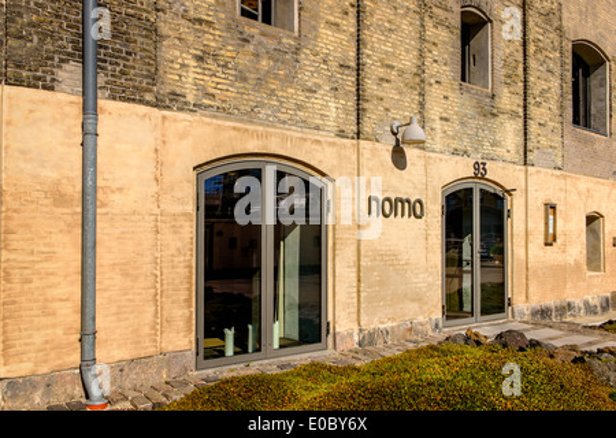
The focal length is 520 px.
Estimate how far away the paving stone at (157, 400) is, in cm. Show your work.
Edges: (150, 389), (161, 407)
Actual size ≈ 22.2 cm
Apparent size = √((161 - 150)² + (407 - 389)²) = 21 px
Distance from the camera = focal length × actual size / apparent size = 520 × 22.2 / 21 = 549.7 cm
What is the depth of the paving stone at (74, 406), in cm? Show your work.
Edges: (66, 405), (85, 405)
Actual size ≈ 19.5 cm
Apparent size = 85 - 66 = 19 px
Distance from the camera = focal length × actual size / apparent size = 520 × 19.5 / 19 = 533.7 cm
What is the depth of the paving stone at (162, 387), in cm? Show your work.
Edges: (153, 389), (172, 384)
Actual size ≈ 22.3 cm
Apparent size = √((172 - 153)² + (389 - 384)²) = 20 px
Distance from the camera = focal length × actual size / apparent size = 520 × 22.3 / 20 = 579.8 cm
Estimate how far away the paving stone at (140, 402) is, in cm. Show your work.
Edges: (130, 402), (152, 403)
Actual size ≈ 22.4 cm
Apparent size = √((152 - 130)² + (403 - 402)²) = 22 px
Distance from the camera = focal length × actual size / apparent size = 520 × 22.4 / 22 = 529.5 cm
